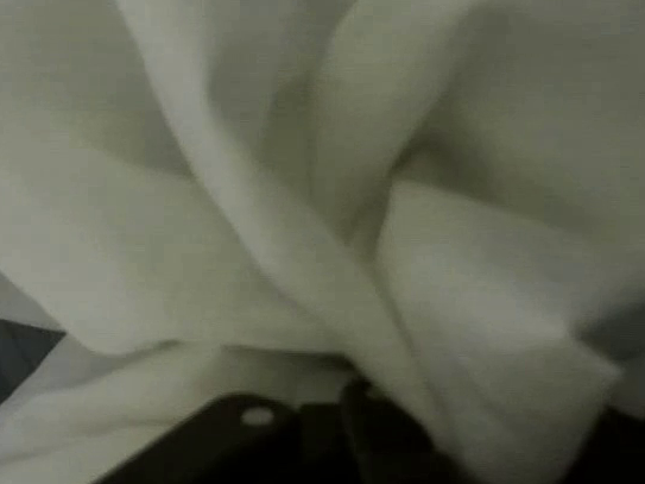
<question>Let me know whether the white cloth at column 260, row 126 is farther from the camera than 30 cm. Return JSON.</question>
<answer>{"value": false}</answer>
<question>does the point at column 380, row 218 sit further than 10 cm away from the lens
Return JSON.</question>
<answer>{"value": true}</answer>
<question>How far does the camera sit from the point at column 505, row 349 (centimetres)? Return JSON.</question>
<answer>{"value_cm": 11.5}</answer>
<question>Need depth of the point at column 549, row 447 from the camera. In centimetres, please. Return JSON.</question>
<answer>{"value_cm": 11.0}</answer>
